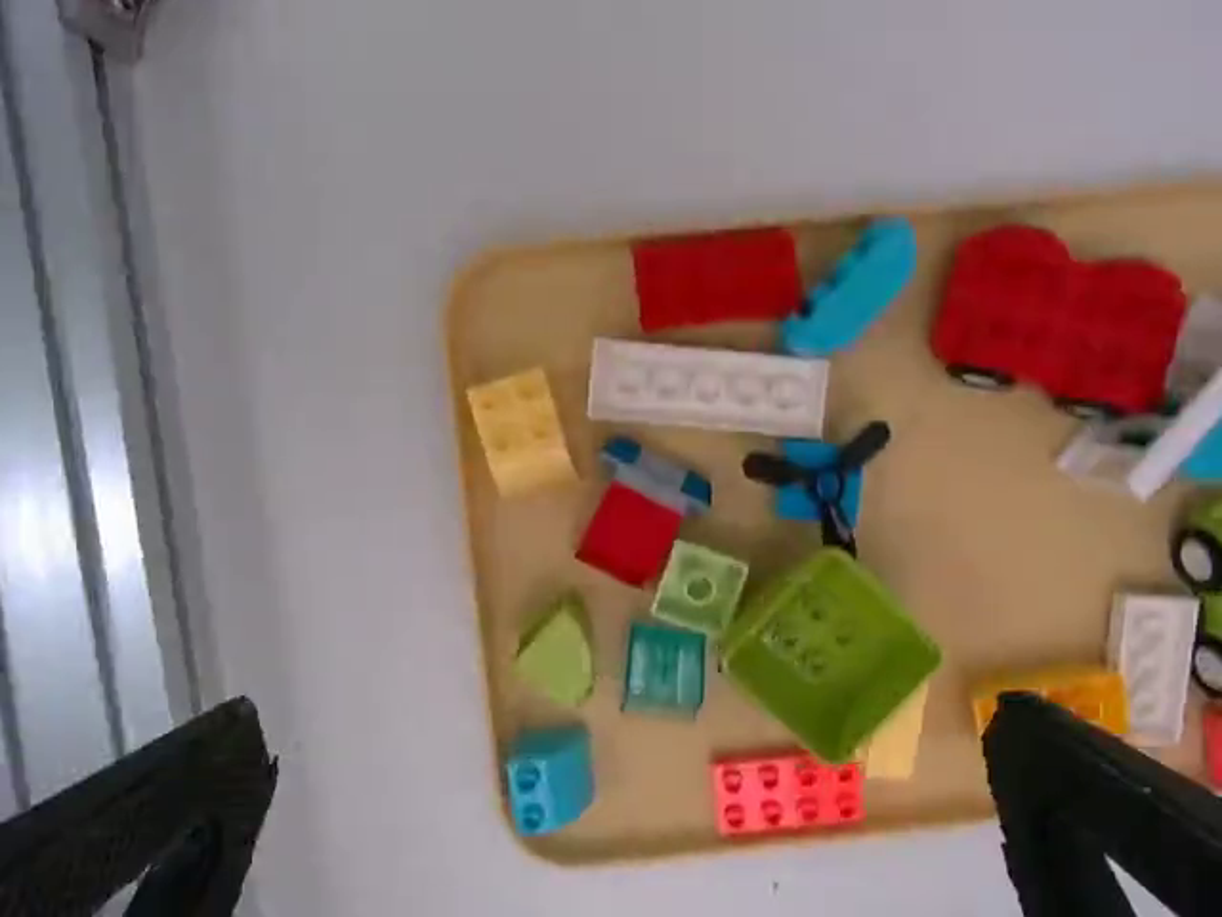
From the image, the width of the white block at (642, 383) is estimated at 3cm.
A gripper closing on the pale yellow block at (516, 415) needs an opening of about 3cm.
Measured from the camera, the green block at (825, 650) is 30cm away.
